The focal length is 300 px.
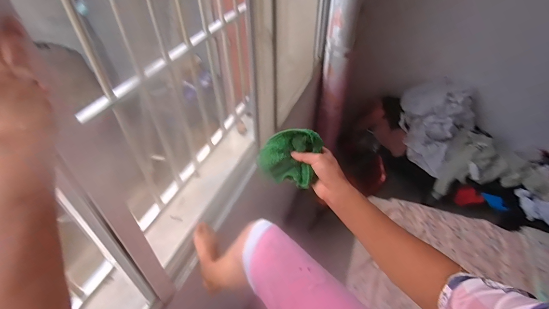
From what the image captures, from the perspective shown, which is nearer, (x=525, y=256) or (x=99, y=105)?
(x=99, y=105)

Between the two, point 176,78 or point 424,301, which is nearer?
point 424,301

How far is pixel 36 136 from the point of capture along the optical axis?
10.88 inches

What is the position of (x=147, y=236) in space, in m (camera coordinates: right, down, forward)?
(-0.458, 0.295, 1.066)

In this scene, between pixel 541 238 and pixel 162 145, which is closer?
pixel 162 145

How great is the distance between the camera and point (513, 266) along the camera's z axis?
153.9cm

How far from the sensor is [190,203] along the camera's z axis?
45.75 inches

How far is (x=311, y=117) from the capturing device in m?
2.105

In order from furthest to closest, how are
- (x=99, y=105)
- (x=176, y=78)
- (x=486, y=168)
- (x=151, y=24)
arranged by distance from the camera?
(x=486, y=168)
(x=176, y=78)
(x=151, y=24)
(x=99, y=105)

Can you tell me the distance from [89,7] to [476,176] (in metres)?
2.563

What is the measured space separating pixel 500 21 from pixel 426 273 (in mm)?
748

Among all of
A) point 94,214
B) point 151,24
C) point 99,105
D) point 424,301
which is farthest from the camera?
point 151,24

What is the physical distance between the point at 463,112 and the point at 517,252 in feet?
3.667

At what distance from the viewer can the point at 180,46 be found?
1.004 m

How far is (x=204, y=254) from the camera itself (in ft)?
3.017

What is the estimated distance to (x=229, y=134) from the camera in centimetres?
147.0

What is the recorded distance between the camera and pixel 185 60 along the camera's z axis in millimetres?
1057

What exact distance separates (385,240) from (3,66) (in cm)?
52.4

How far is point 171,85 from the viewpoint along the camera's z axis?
3.309 ft

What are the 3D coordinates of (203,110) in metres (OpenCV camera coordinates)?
(-0.302, -0.185, 1.253)

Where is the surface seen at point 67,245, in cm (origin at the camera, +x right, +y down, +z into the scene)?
(-60.2, 26.4, 85.8)

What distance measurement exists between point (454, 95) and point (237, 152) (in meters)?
1.724

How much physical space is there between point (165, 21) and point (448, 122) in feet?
6.971
